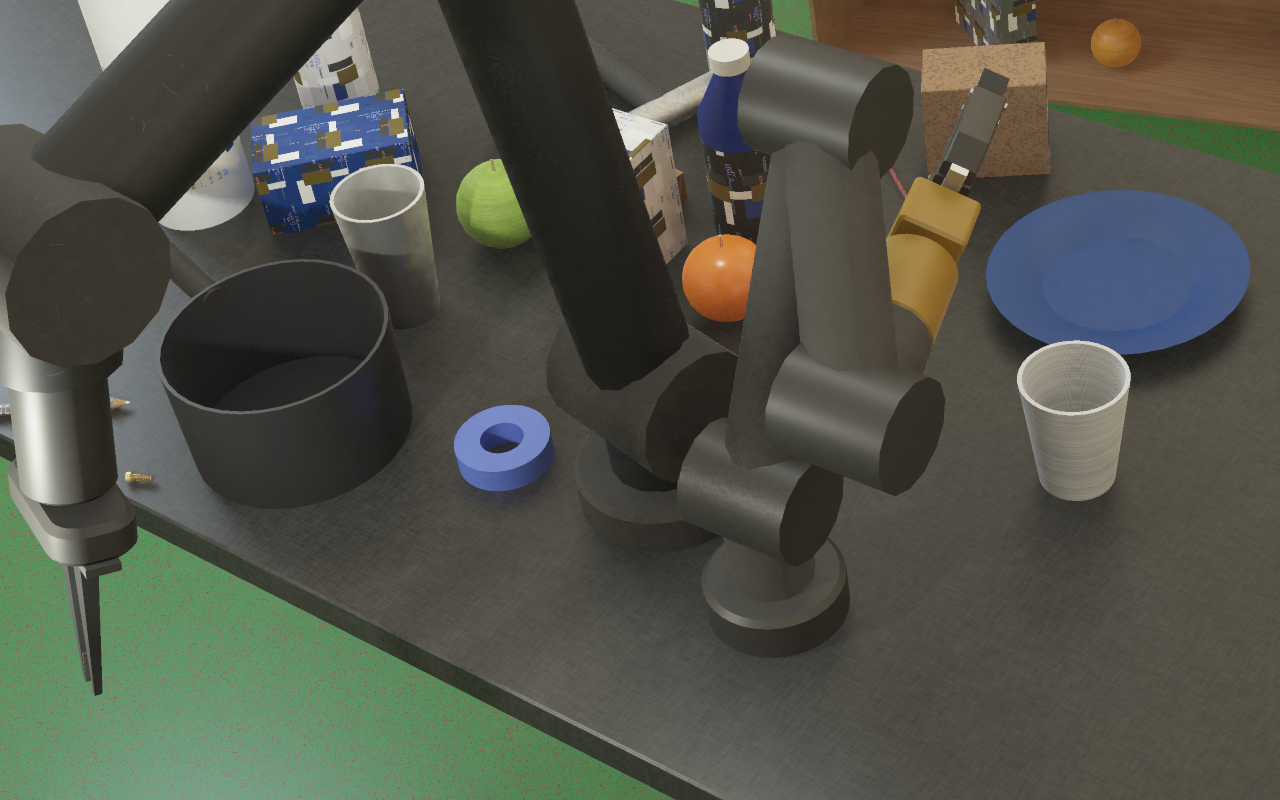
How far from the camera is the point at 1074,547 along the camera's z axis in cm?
159.4

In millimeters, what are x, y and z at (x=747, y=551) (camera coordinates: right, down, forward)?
(68, 95, 1523)

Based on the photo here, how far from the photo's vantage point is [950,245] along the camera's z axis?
147.8cm

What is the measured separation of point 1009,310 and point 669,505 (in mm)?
310

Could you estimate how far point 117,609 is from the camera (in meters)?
2.92

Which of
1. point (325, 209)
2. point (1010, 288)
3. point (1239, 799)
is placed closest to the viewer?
point (1239, 799)

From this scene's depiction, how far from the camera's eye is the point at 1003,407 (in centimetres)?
170.4

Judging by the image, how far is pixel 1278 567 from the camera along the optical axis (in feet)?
5.10

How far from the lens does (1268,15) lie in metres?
3.44

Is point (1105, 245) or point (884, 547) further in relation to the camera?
point (1105, 245)

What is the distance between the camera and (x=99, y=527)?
1313 mm

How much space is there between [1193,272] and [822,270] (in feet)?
1.58

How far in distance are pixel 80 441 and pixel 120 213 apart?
0.14m

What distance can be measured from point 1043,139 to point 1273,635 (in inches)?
19.97

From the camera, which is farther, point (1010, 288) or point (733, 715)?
point (1010, 288)

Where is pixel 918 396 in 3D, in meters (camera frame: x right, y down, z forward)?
(0.159, -0.002, 1.380)

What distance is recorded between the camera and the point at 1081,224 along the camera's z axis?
1.83 meters

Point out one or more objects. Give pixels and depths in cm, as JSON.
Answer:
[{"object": "box", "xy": [326, 154], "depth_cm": 194.5}]
